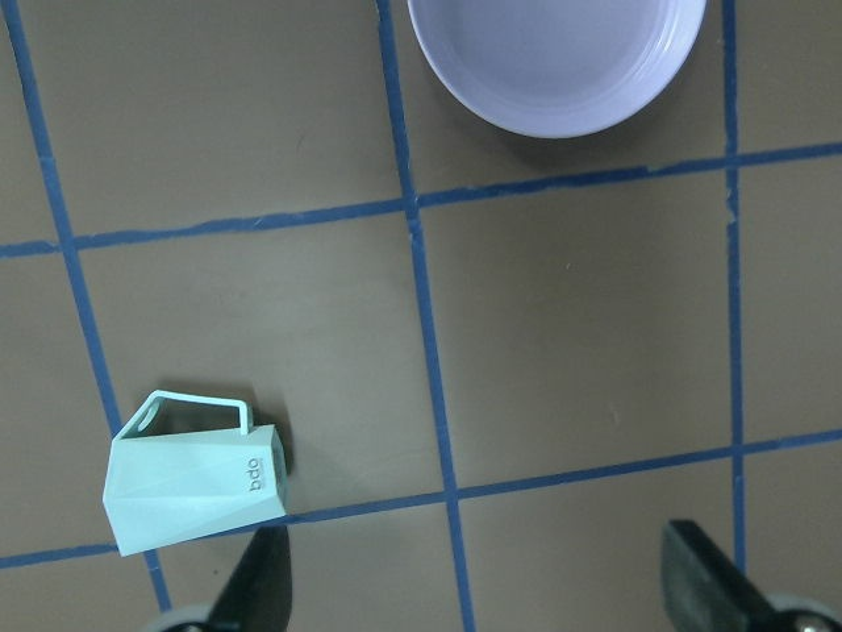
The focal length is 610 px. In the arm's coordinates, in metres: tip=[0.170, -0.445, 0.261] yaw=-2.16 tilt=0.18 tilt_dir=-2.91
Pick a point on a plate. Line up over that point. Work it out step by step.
Plate: pixel (547, 69)
Where the gripper would land: (394, 313)
Gap right in the picture ~ 0.104 m
Gap up in the picture ~ 0.157 m
Picture right, in the arm's axes = (cos(yaw), sin(yaw)) = (cos(-2.16), sin(-2.16)) = (-0.556, -0.831)
Picture up, in the arm's axes = (-sin(yaw), cos(yaw)) = (0.831, -0.556)
Move = gap right * picture right + gap up * picture up = 0.104 * (-0.556, -0.831) + 0.157 * (0.831, -0.556) = (0.073, -0.174) m
New position = tip + move = (0.170, -0.445) + (0.073, -0.174) = (0.243, -0.619) m
Length of the move = sqrt(0.073**2 + (-0.174)**2) = 0.189 m
Lined up before the move (within 0.02 m)? 0.189 >= 0.02, so no
